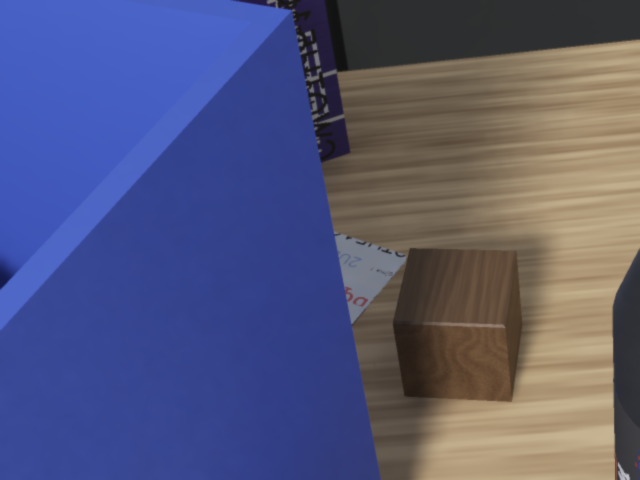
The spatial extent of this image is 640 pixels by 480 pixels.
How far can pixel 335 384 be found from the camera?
1.358 feet

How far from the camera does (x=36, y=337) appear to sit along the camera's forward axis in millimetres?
283

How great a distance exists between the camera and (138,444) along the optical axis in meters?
0.325

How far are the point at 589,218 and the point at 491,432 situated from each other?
0.410ft

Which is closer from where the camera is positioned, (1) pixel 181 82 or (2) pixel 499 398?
(1) pixel 181 82

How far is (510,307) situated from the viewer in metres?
0.518

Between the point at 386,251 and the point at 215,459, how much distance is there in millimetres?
255

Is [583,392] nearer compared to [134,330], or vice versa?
[134,330]

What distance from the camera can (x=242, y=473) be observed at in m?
0.374

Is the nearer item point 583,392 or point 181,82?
point 181,82

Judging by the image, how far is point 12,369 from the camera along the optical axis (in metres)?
0.278

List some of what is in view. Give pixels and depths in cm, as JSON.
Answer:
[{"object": "block", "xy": [459, 324], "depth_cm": 50.7}]

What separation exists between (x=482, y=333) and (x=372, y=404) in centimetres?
5.8

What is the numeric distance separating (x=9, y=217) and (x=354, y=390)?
0.125m

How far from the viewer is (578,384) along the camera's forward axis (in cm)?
53.2

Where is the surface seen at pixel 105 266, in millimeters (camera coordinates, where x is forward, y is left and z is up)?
(298, 46, -6)

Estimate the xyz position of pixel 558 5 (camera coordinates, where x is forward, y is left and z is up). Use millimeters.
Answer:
(2120, -360, 354)

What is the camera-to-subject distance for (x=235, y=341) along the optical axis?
1.165 feet
